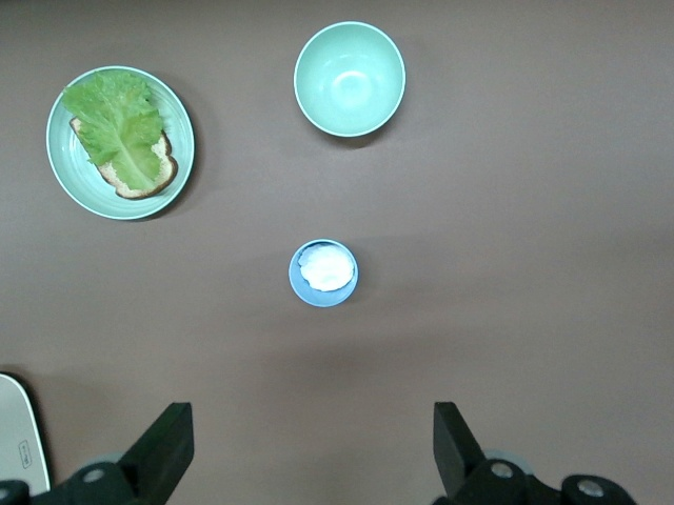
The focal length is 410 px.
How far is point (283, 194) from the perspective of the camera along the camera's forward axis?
1.848ft

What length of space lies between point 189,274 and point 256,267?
9.8cm

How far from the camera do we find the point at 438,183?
554 mm

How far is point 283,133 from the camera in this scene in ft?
1.817

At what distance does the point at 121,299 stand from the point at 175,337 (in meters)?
0.095

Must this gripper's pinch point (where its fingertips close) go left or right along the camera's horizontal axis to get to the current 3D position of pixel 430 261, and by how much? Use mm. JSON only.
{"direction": "right", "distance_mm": 135}

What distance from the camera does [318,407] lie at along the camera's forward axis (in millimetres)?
597

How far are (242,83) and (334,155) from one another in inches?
6.16

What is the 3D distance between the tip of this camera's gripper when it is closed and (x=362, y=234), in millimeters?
415

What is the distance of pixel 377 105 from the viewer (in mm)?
528

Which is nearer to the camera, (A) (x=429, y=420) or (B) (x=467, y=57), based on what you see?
(B) (x=467, y=57)

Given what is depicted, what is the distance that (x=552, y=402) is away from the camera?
22.98 inches

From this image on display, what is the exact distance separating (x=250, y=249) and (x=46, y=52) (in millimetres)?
384

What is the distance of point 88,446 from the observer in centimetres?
61.6

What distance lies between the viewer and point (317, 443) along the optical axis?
60.3 centimetres

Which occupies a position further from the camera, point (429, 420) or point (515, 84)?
point (429, 420)

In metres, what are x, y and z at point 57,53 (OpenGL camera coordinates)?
(-0.386, 0.278, -0.552)

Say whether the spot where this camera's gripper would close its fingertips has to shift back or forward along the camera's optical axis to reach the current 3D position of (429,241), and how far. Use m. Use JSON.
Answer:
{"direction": "forward", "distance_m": 0.399}

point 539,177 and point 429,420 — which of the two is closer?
point 539,177

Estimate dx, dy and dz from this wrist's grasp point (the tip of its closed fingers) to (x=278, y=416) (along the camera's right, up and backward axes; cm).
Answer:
(-8.1, -17.3, -43.6)

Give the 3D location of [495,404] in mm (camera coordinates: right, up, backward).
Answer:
(224, -213, -587)

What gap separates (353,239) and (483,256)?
18.2 centimetres

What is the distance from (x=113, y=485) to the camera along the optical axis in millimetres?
100

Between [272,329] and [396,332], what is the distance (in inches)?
6.99

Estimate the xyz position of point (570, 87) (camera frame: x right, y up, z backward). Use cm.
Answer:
(30.3, 22.4, -53.4)
